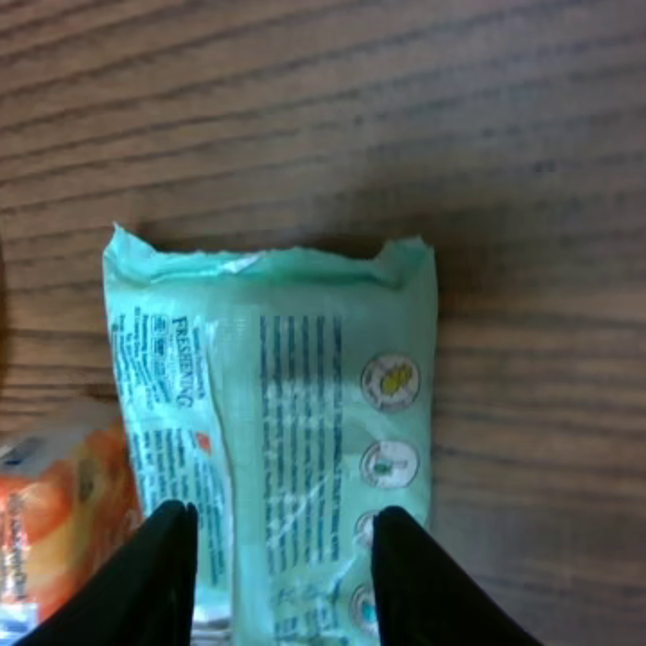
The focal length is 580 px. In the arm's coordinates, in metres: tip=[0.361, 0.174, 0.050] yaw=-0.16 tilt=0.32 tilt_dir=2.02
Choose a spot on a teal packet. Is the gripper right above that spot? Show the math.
Teal packet: at (271, 341)
Going straight down, the gripper lands at: (315, 458)
Offset right in the image ≈ -0.009 m
Offset up in the image ≈ 0.025 m
Image right, in the arm's axes = (cos(yaw), sin(yaw)) = (cos(-0.16), sin(-0.16)) = (0.987, -0.159)
Image up, in the arm's axes = (-sin(yaw), cos(yaw)) = (0.159, 0.987)
Move = offset right × image right + offset up × image up = -0.009 × (0.987, -0.159) + 0.025 × (0.159, 0.987) = (-0.005, 0.026) m
New position = tip + move = (0.361, 0.174) + (-0.005, 0.026) = (0.356, 0.200) m
Length of the move = √((-0.005)² + 0.026²) = 0.026 m
Lined up (within 0.02 m)? 0.026 ≥ 0.02, so no
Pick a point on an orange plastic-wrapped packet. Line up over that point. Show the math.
Orange plastic-wrapped packet: at (40, 496)
Going straight down, the gripper lands at: (315, 458)
Offset right in the image ≈ -0.051 m
Offset up in the image ≈ -0.003 m
Image right, in the arm's axes = (cos(yaw), sin(yaw)) = (cos(-0.16), sin(-0.16)) = (0.987, -0.159)
Image up, in the arm's axes = (-sin(yaw), cos(yaw)) = (0.159, 0.987)
Move = offset right × image right + offset up × image up = -0.051 × (0.987, -0.159) + (-0.003) × (0.159, 0.987) = (-0.051, 0.005) m
New position = tip + move = (0.361, 0.174) + (-0.051, 0.005) = (0.310, 0.179) m
Length of the move = √((-0.051)² + 0.005²) = 0.051 m
Lined up before the move (within 0.02 m)? 0.051 ≥ 0.02, so no
